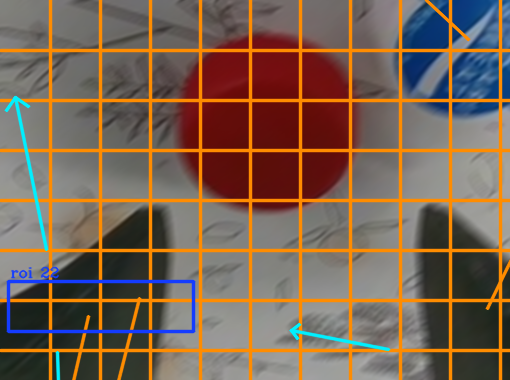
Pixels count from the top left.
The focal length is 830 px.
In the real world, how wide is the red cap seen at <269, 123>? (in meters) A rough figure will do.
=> 0.03 m
